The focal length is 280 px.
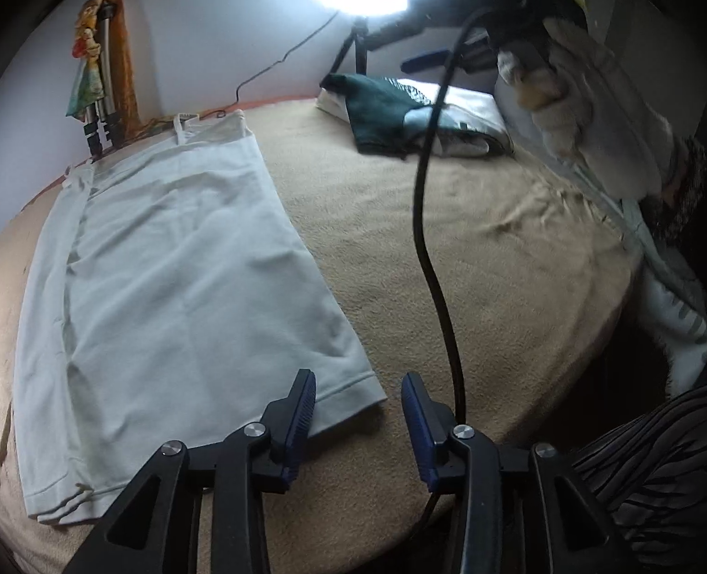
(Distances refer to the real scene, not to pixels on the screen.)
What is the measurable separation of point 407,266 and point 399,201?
0.079m

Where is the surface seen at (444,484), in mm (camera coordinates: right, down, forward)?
(25, 53, 60)

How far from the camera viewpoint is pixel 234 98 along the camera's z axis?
43.1cm

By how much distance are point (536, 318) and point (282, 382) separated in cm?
18.1

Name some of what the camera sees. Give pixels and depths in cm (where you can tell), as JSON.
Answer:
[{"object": "black cable", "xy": [421, 241]}, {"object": "tan blanket", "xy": [466, 260], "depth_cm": 20.6}]

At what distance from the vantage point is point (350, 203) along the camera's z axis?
0.769ft

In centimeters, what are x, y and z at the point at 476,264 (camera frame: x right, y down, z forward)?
(9.6, -1.8, 20.5)

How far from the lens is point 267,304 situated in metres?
0.149

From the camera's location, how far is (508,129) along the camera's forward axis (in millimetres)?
582

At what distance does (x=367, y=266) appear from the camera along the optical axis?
193 millimetres

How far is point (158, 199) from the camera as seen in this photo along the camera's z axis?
0.211 metres

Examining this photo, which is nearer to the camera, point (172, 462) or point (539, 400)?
point (172, 462)

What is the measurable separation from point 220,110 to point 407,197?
1.301ft

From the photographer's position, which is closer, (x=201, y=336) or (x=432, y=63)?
(x=201, y=336)

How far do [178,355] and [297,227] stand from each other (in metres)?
0.127

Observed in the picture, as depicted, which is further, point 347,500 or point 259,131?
point 259,131

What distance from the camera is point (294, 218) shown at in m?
0.217

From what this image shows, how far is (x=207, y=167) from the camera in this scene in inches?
9.58
